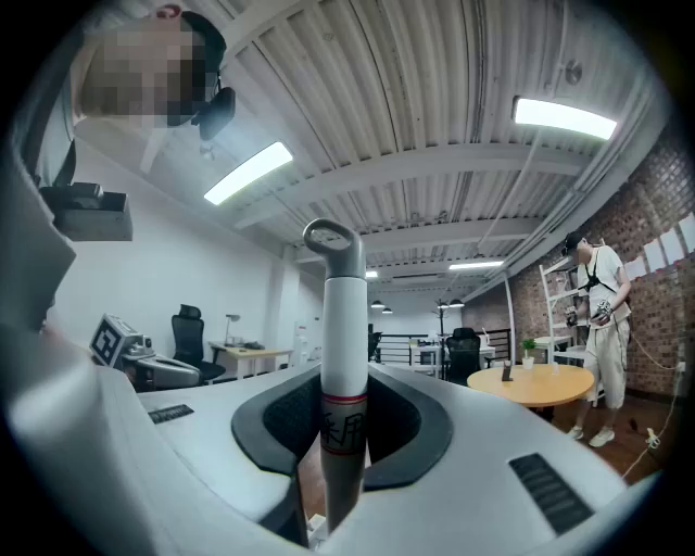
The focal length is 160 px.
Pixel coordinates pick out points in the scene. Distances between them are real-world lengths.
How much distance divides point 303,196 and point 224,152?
1523 millimetres

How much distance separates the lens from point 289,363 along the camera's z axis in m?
3.079

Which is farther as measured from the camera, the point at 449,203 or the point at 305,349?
the point at 305,349

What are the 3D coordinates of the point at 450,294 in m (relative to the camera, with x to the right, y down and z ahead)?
(5.074, 1.020, 7.025)

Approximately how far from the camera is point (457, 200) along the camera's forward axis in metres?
2.627

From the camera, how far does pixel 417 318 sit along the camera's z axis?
7065mm

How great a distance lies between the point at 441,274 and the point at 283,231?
5775mm

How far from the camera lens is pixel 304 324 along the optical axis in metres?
5.335

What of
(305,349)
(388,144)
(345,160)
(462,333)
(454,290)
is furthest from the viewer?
(454,290)

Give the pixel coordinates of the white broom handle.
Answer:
(342, 359)

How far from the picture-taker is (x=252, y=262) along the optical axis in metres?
3.747

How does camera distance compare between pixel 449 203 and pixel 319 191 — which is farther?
pixel 449 203

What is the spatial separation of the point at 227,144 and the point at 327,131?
154.9 centimetres

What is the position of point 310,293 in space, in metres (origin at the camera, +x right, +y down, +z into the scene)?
(-1.281, 0.746, 5.954)

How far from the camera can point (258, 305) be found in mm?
3857

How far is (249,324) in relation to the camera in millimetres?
3520

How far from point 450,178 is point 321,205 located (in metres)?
2.404

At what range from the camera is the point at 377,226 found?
3.699 m
